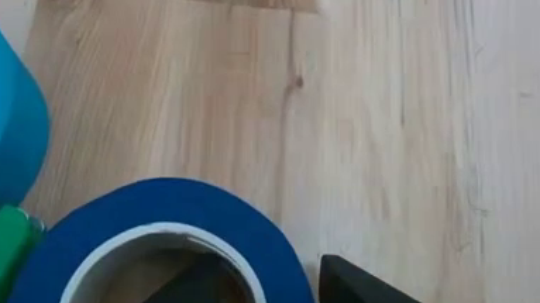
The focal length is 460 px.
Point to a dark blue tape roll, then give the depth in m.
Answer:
[281,298], 0.089 m

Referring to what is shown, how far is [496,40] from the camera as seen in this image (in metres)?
0.123

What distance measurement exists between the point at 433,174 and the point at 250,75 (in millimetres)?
49

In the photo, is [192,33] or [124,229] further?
[192,33]

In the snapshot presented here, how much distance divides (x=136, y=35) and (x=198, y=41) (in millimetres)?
15

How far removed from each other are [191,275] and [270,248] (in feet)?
0.055

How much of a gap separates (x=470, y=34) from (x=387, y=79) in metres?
0.026

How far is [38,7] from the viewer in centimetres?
11.1

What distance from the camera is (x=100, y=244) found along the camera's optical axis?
0.088 meters

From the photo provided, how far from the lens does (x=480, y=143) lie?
114mm

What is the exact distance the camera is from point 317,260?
0.332ft

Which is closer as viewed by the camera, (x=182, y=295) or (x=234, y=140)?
(x=182, y=295)

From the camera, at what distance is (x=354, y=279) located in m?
0.088

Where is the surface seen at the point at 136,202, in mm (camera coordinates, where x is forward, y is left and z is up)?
(92, 28, -10)

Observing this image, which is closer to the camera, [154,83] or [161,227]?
[161,227]

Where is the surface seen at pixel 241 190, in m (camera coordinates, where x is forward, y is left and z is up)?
(0.104, 0.007, -0.009)

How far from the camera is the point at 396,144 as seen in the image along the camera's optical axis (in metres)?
0.111

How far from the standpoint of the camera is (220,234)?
0.092 metres
